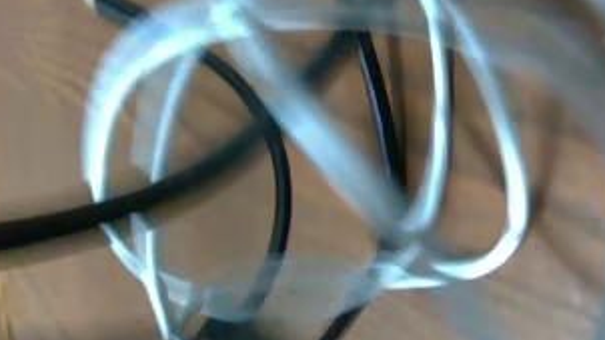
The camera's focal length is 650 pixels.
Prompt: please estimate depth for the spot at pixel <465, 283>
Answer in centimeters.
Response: 14.2 centimeters

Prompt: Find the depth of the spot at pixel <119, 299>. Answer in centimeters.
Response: 37.5 centimeters

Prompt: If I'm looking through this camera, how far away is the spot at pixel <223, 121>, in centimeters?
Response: 22.5 centimeters

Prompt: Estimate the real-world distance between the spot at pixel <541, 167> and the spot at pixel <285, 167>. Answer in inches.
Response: 3.5 inches

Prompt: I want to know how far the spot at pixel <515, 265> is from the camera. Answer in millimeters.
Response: 129 millimeters

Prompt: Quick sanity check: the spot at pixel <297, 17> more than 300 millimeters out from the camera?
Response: no

